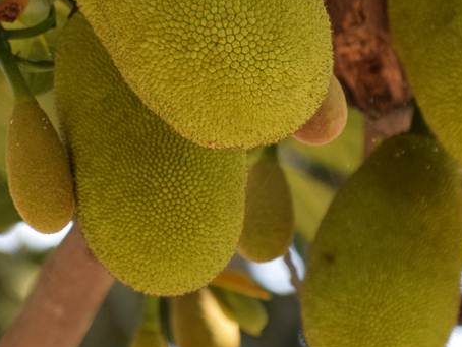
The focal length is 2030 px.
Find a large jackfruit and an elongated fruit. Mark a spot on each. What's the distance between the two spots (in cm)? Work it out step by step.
Large jackfruit: at (145, 179), depth ≈ 193.1 cm
Elongated fruit: at (387, 269), depth ≈ 218.2 cm
Offset in the image plane ≈ 26.4 cm
Depth offset = 218.2 − 193.1 = 25.1 cm
Distance = √(offset in the image plane² + depth offset²) = √(26.4² + 25.1²) = 36.4 cm
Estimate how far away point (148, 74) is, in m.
1.782
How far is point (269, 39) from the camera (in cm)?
174.6
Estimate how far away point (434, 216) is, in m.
2.265
